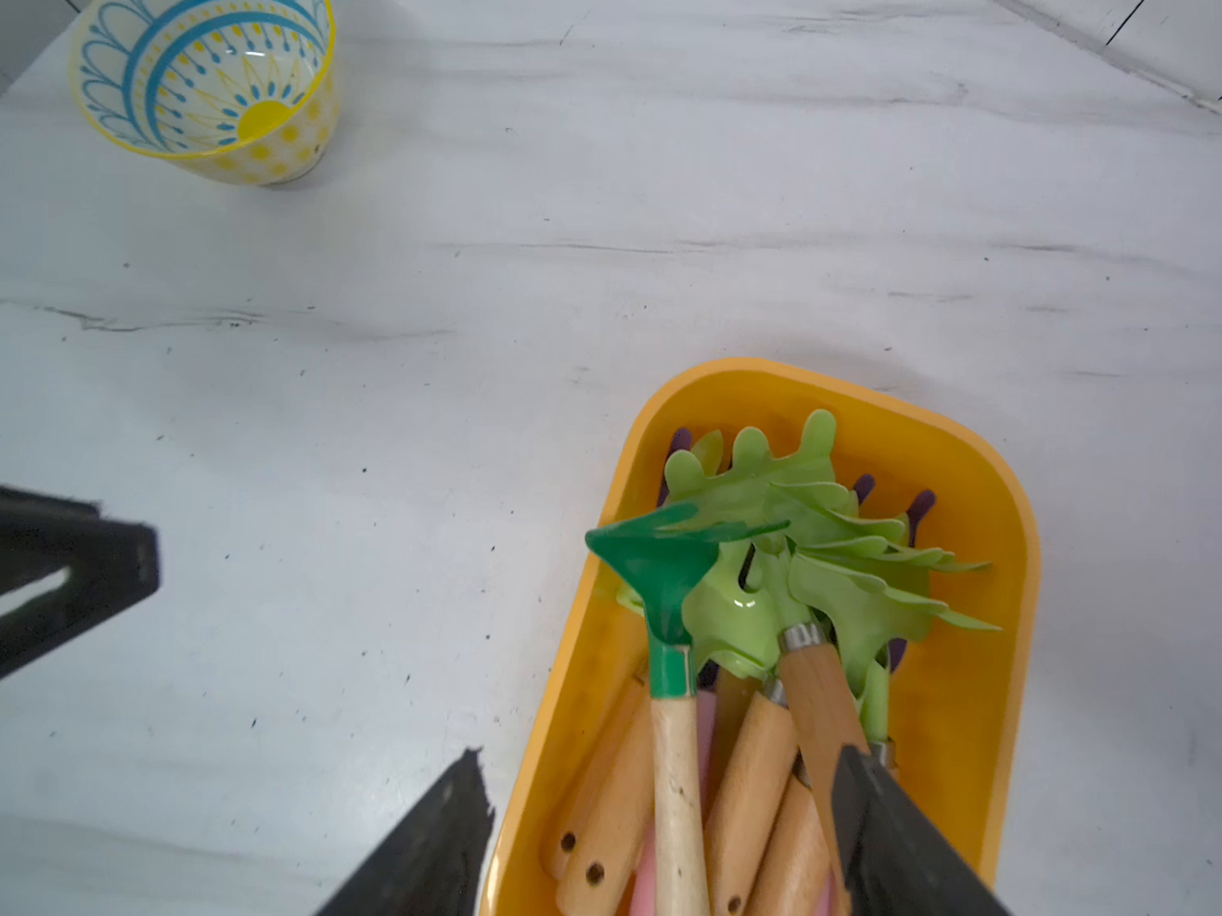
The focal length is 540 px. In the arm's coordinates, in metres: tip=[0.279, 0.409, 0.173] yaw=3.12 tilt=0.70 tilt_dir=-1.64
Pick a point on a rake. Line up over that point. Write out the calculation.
Rake: pixel (676, 796)
Where the gripper would land: (662, 704)
Offset right in the image ≈ 0.006 m
Offset up in the image ≈ -0.026 m
Image right, in the arm's axes = (cos(yaw), sin(yaw)) = (cos(3.12), sin(3.12)) = (-1.000, 0.022)
Image up, in the arm's axes = (-sin(yaw), cos(yaw)) = (-0.022, -1.000)
Move = offset right * image right + offset up * image up = 0.006 * (-1.000, 0.022) + (-0.026) * (-0.022, -1.000) = (-0.005, 0.026) m
Target = tip + move = (0.279, 0.409) + (-0.005, 0.026) = (0.274, 0.435) m
Distance to move = sqrt((-0.005)^2 + 0.026^2) = 0.026 m
Lined up to begin with (within 0.02 m)? 0.026 >= 0.02, so no
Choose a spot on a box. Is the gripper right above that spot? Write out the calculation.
Box: pixel (1016, 597)
Where the gripper would land: (662, 704)
Offset right in the image ≈ 0.124 m
Offset up in the image ≈ 0.035 m
Image right, in the arm's axes = (cos(yaw), sin(yaw)) = (cos(3.12), sin(3.12)) = (-1.000, 0.022)
Image up, in the arm's axes = (-sin(yaw), cos(yaw)) = (-0.022, -1.000)
Move = offset right * image right + offset up * image up = 0.124 * (-1.000, 0.022) + 0.035 * (-0.022, -1.000) = (-0.125, -0.032) m
Target = tip + move = (0.279, 0.409) + (-0.125, -0.032) = (0.154, 0.377) m
Distance to move = sqrt((-0.125)^2 + (-0.032)^2) = 0.129 m
Lined up (within 0.02 m)? 0.129 >= 0.02, so no
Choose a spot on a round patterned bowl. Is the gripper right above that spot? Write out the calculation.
Round patterned bowl: pixel (208, 82)
Where the gripper would land: (662, 704)
Offset right in the image ≈ -0.267 m
Offset up in the image ≈ 0.307 m
Image right, in the arm's axes = (cos(yaw), sin(yaw)) = (cos(3.12), sin(3.12)) = (-1.000, 0.022)
Image up, in the arm's axes = (-sin(yaw), cos(yaw)) = (-0.022, -1.000)
Move = offset right * image right + offset up * image up = -0.267 * (-1.000, 0.022) + 0.307 * (-0.022, -1.000) = (0.260, -0.313) m
Target = tip + move = (0.279, 0.409) + (0.260, -0.313) = (0.539, 0.096) m
Distance to move = sqrt(0.260^2 + (-0.313)^2) = 0.407 m
Lined up (within 0.02 m)? 0.407 >= 0.02, so no
